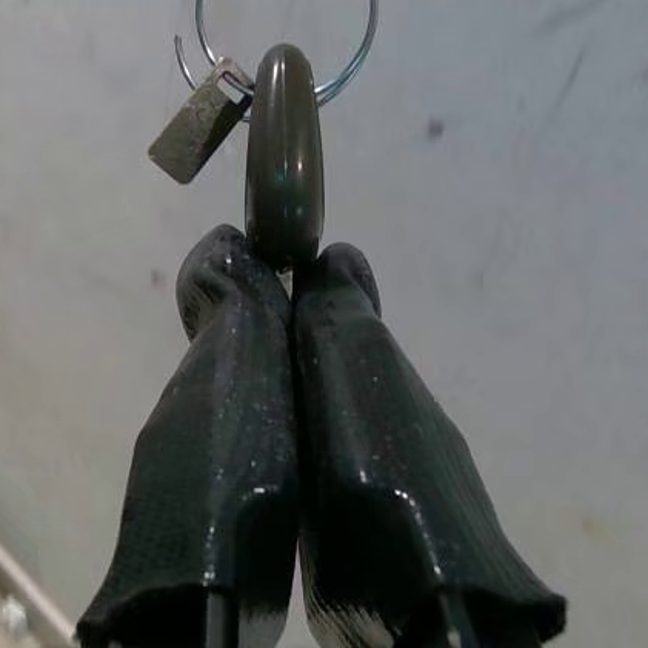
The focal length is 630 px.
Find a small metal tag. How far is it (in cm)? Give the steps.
Location: (191, 139)
Edges: (164, 171), (242, 72)
Span in pixels = sqrt((242 - 164)^2 + (171 - 72)^2) = 126 px
Actual span ≈ 2.2 cm
Distance from the camera = focal length * actual span / span in pixels = 630 * 2.2 / 126 = 11.0 cm
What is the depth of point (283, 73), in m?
0.10
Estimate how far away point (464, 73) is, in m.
0.32
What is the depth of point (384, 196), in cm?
36.8
